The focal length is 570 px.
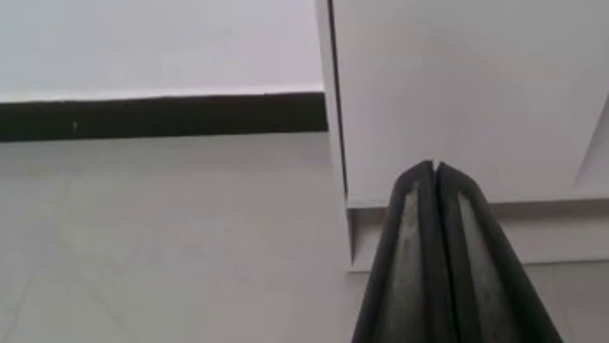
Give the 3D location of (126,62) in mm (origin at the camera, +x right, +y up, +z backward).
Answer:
(-220, 137, -772)

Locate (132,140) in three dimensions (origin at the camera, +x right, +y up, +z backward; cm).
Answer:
(-23.5, 4.2, -84.5)

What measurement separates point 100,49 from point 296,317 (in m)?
0.411

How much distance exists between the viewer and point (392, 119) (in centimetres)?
48.6

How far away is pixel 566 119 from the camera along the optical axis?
47.9 centimetres

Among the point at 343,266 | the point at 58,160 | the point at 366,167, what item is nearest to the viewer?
the point at 366,167

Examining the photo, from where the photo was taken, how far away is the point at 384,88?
0.461 metres

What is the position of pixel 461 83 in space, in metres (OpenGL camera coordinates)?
(0.127, 0.072, -0.455)

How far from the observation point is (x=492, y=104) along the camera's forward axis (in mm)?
471

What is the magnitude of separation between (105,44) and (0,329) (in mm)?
354

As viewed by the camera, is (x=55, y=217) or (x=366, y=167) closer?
(x=366, y=167)

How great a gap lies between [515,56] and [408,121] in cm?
10.2

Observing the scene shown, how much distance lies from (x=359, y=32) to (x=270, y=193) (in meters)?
0.370

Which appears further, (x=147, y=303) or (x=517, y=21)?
(x=147, y=303)

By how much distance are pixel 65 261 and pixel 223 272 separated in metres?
0.193

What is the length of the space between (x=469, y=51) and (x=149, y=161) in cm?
51.6

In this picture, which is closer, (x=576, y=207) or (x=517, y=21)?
(x=517, y=21)

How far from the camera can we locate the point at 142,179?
799mm

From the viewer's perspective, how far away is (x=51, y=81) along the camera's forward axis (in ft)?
2.615

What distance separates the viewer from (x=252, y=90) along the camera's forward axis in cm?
78.8

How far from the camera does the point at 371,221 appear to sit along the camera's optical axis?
0.685 meters

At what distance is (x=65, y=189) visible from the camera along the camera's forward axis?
2.630ft

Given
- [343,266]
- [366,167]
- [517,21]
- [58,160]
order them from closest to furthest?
1. [517,21]
2. [366,167]
3. [343,266]
4. [58,160]
